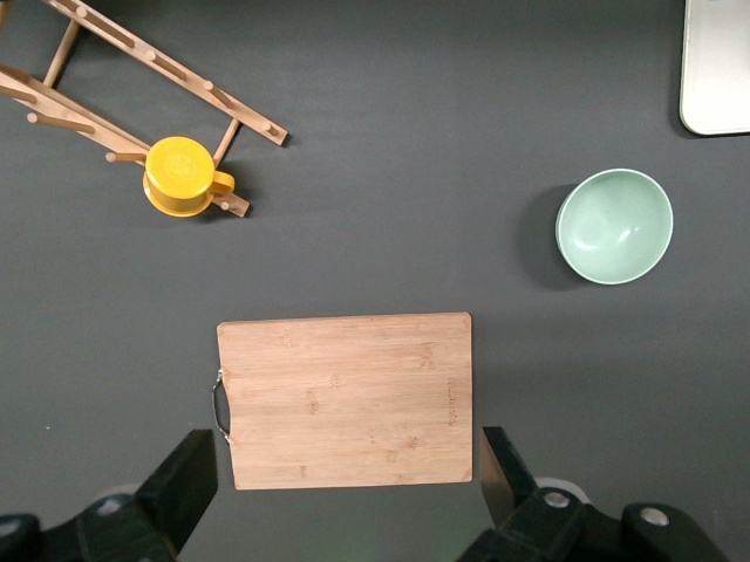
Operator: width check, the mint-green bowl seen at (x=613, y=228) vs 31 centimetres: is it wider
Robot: Nope.
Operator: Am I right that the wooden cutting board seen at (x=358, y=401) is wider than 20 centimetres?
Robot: Yep.
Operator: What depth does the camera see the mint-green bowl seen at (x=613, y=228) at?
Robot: About 57.2 centimetres.
